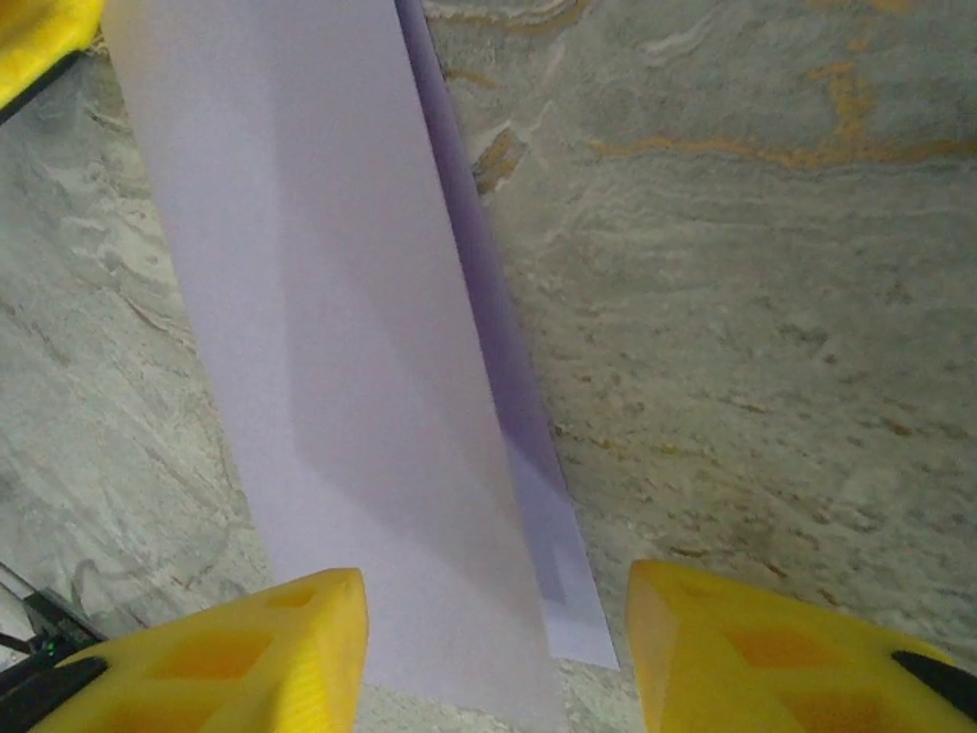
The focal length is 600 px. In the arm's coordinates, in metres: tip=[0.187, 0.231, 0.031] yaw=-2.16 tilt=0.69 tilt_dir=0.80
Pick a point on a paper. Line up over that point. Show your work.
Paper: pixel (277, 115)
Spot straight below the gripper: (558, 540)
Offset right in the picture ≈ -0.065 m
Offset up in the picture ≈ 0.074 m
Picture right, in the arm's axes = (cos(yaw), sin(yaw)) = (cos(-2.16), sin(-2.16)) = (-0.556, -0.831)
Picture up, in the arm's axes = (-sin(yaw), cos(yaw)) = (0.831, -0.556)
Move = offset right × picture right + offset up × picture up = -0.065 × (-0.556, -0.831) + 0.074 × (0.831, -0.556) = (0.098, 0.013) m
Target = tip + move = (0.187, 0.231) + (0.098, 0.013) = (0.285, 0.244) m
Distance to move = √(0.098² + 0.013²) = 0.099 m
Lined up to begin with (within 0.02 m)? 0.099 ≥ 0.02, so no
